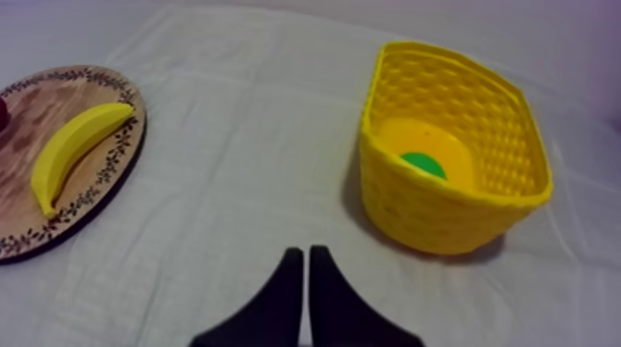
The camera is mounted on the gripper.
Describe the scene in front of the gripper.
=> A yellow woven-look basket with something green inside stands on the right of a pale cloth. On the left is a round wooden board with a dark leafy border, holding a yellow banana and part of a dark red object at the photo's edge. Two dark gripper fingers show at the bottom.
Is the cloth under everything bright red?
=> No, it's a pale, whitish cloth.
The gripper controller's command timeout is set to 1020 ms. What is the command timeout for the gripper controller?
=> 1020 ms
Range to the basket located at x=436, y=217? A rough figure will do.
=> 0.26 metres
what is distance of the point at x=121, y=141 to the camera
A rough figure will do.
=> 0.33 metres
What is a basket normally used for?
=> Holding or carrying things.
